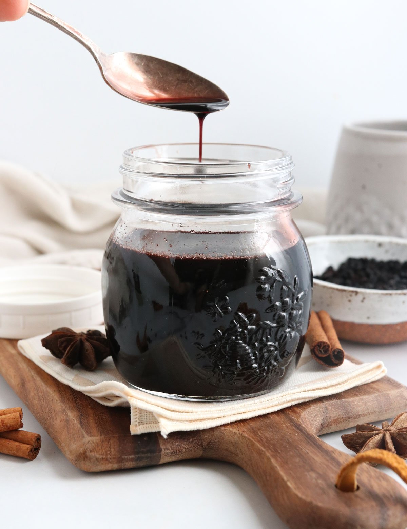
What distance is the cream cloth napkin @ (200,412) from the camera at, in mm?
The range from the camera to the cream cloth napkin @ (200,412) is 359 mm.
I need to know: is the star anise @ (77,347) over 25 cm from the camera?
yes
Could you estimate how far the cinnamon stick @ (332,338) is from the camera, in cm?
The cinnamon stick @ (332,338) has a depth from the camera of 41.9 cm.
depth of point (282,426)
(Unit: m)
Point (282,426) appears at a camera distance of 0.362 m.
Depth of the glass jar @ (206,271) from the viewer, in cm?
The glass jar @ (206,271) lies at roughly 35.4 cm from the camera.
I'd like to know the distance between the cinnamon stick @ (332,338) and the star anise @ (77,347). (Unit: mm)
Measured in 3D, the distance from the cinnamon stick @ (332,338) to the star anise @ (77,347) is 112 mm.
